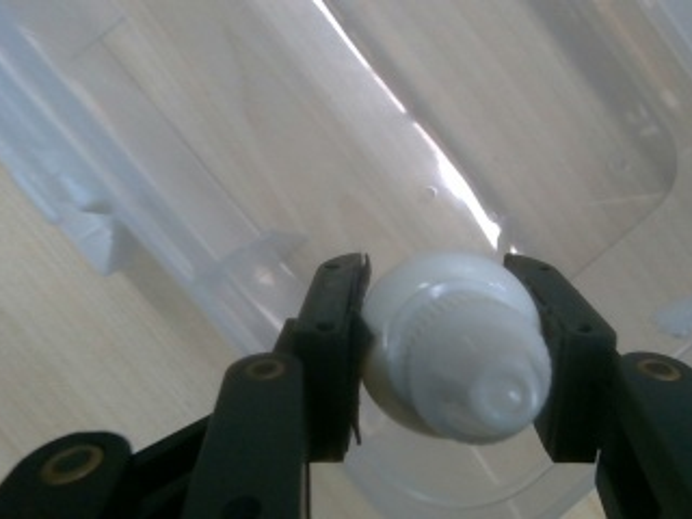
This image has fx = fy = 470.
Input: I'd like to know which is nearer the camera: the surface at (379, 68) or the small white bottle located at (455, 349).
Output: small white bottle located at (455, 349)
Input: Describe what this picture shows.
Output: A black gripper holds a white bottle with a cap over a clear plastic container on a light wood-grain surface.
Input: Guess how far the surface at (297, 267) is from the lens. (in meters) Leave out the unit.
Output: 0.214
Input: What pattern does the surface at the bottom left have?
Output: Pale wood grain
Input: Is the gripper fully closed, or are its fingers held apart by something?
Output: Partly open, closed around an object
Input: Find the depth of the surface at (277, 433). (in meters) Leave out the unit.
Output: 0.059
